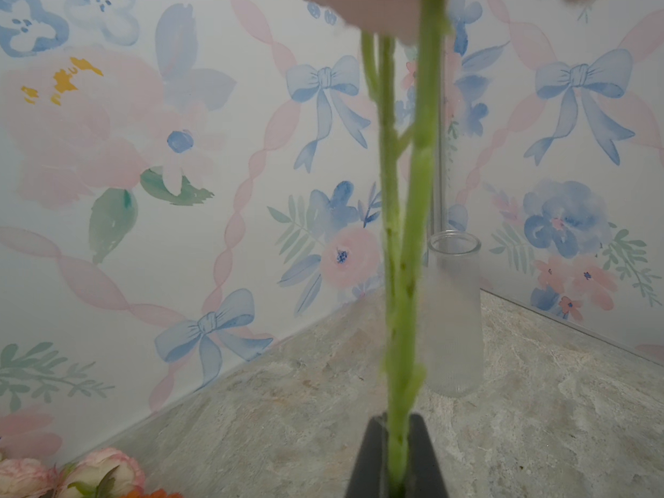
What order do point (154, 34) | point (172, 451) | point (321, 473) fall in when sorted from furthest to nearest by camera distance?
point (172, 451), point (154, 34), point (321, 473)

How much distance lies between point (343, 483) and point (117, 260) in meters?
0.376

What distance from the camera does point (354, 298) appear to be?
2.490 ft

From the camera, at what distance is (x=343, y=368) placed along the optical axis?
0.572 m

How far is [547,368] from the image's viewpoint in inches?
19.28

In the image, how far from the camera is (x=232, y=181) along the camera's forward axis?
0.566 metres

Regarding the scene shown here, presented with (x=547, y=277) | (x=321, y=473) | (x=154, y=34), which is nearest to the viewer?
(x=321, y=473)

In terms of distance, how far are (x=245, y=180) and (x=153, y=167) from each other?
0.390 ft

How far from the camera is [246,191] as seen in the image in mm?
581

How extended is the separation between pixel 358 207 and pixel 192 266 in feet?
0.997

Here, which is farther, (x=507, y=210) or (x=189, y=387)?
(x=507, y=210)

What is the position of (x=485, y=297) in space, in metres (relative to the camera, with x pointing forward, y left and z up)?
(0.666, -0.300, -0.089)

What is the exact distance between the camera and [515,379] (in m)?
0.487

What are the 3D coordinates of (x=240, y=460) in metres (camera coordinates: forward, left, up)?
(0.471, 0.103, -0.235)

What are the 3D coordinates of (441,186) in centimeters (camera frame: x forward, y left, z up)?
(78.9, -25.2, 13.3)

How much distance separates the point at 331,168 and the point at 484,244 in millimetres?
368

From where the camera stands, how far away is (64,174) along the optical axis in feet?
1.519

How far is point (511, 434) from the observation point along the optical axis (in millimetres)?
418

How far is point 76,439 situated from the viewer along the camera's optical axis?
53.9 cm

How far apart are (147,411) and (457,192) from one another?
0.656m

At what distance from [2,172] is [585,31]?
2.440 feet

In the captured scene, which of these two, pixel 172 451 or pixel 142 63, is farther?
pixel 172 451
